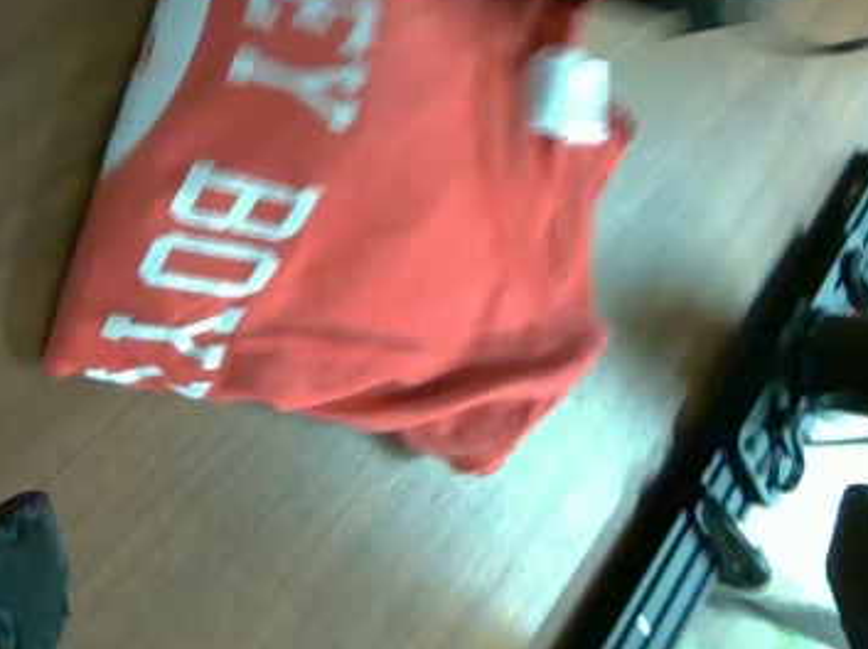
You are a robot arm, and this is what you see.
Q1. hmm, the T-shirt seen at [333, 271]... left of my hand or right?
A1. left

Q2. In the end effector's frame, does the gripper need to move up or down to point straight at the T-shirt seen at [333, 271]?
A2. Down

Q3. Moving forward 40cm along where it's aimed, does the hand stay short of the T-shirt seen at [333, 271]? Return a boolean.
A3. False

